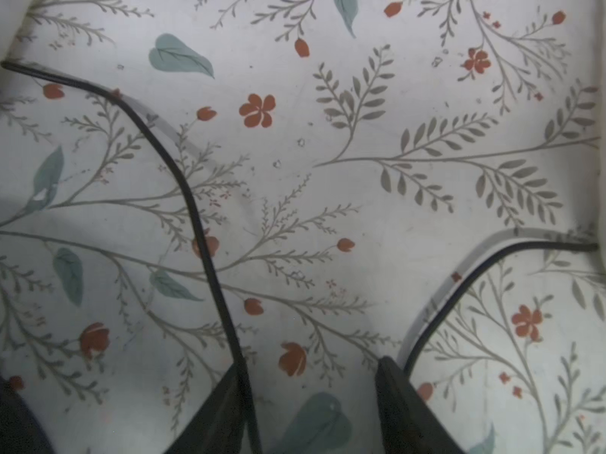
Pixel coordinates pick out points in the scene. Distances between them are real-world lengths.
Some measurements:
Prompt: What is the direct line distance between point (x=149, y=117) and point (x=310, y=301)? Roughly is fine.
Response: Taking depth into account, point (x=149, y=117) and point (x=310, y=301) are 10 centimeters apart.

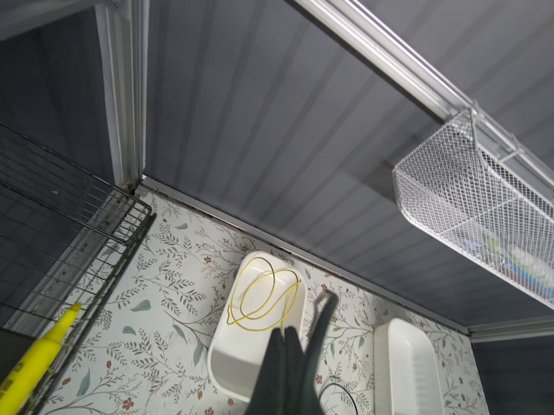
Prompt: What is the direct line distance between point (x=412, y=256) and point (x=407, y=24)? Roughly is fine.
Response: Taking depth into account, point (x=412, y=256) and point (x=407, y=24) are 50 centimeters apart.

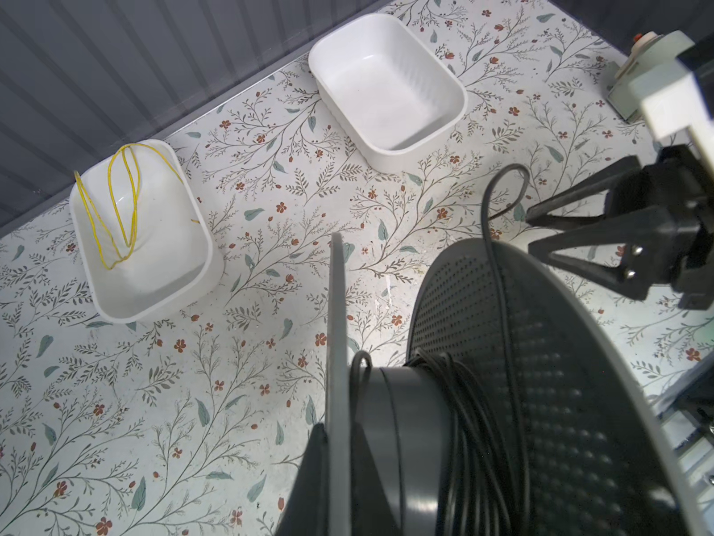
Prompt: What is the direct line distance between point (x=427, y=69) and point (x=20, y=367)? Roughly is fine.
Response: Taking depth into account, point (x=427, y=69) and point (x=20, y=367) are 73 centimeters apart.

